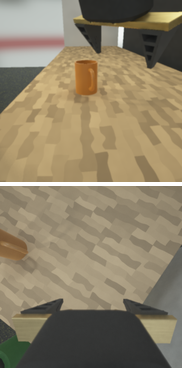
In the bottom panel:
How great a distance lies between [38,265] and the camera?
0.288 metres

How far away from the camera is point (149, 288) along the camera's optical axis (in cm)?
25.4

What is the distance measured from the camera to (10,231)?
30.3 centimetres

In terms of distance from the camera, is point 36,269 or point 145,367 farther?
point 36,269

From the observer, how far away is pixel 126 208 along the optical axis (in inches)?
10.66

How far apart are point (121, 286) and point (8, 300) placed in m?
0.339

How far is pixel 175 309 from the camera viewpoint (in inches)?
12.62

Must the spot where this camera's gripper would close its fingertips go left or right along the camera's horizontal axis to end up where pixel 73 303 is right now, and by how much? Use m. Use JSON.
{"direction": "left", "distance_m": 0.052}

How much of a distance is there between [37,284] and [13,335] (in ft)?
4.602

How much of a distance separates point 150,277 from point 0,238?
375 millimetres

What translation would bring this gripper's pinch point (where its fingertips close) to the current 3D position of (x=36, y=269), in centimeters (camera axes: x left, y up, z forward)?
(16.6, 5.2, 16.5)

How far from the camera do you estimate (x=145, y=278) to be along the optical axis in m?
0.256

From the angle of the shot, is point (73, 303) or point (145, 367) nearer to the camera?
point (145, 367)

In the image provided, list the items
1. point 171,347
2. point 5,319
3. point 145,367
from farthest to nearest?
point 5,319 > point 171,347 > point 145,367

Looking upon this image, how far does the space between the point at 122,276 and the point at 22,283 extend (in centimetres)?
29.4

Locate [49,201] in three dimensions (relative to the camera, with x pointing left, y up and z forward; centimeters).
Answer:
(12.7, 23.0, 29.5)

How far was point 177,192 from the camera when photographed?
25.9cm

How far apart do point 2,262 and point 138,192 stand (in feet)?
1.482

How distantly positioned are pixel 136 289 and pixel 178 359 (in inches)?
7.46

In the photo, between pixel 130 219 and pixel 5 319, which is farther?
pixel 5 319

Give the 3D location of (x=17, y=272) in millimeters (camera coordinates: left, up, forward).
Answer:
(224, 15, 294)

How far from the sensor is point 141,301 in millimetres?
254

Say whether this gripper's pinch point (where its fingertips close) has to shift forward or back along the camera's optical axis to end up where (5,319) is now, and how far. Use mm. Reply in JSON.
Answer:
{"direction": "forward", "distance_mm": 167}

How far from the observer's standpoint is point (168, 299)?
37.6 cm

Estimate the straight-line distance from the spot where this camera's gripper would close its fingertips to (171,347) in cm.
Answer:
30.5

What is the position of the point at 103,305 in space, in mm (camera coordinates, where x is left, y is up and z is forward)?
(-35, -77, 263)

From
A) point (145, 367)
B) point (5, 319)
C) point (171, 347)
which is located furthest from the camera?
point (5, 319)
